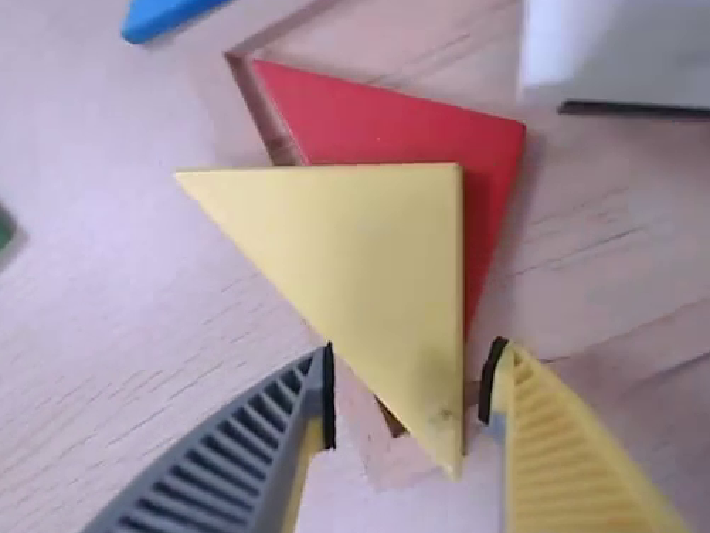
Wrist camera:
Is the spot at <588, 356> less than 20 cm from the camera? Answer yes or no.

Yes

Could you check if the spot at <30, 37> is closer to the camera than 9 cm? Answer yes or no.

No

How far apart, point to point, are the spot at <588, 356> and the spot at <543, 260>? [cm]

2.5

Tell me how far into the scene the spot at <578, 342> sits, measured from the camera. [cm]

15.2

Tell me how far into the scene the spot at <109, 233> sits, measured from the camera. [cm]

17.5

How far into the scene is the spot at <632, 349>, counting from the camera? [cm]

15.0

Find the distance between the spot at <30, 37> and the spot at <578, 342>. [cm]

16.6

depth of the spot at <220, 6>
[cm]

17.0

